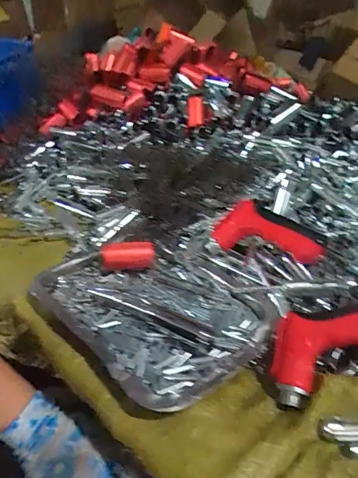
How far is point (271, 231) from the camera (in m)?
0.438
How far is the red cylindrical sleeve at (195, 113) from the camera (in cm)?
71.7
